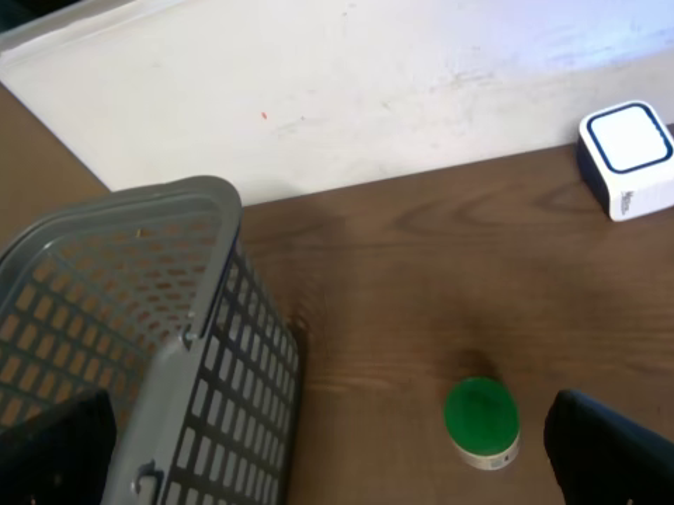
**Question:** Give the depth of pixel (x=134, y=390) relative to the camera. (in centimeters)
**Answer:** 60

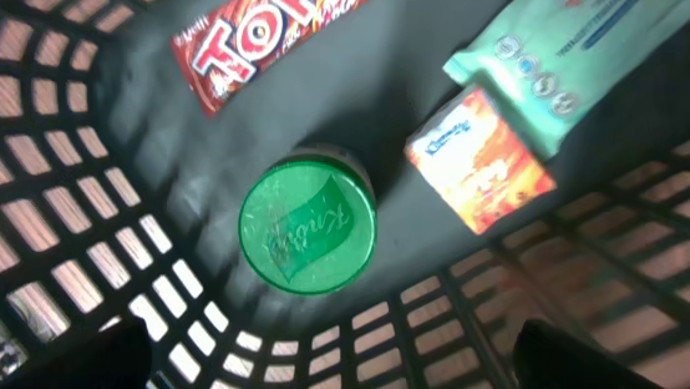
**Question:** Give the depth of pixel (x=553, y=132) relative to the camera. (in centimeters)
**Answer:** 24

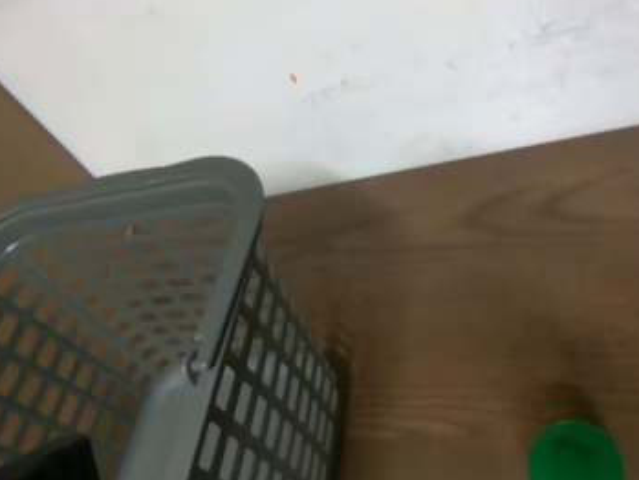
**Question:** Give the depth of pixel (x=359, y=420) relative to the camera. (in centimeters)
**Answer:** 57

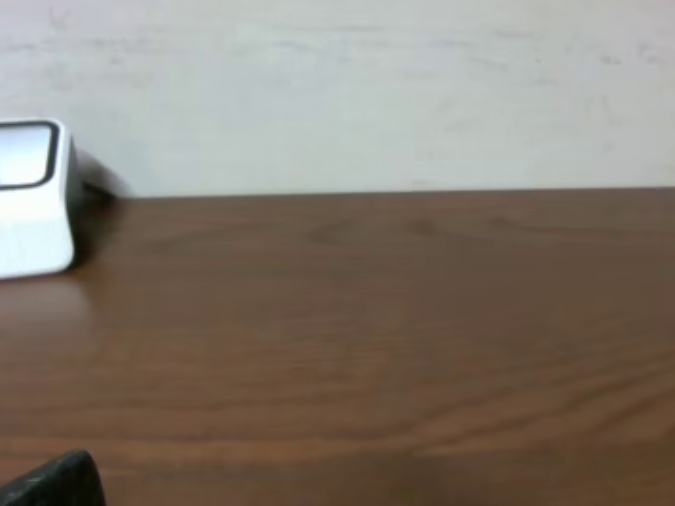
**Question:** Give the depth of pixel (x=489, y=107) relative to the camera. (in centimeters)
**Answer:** 57

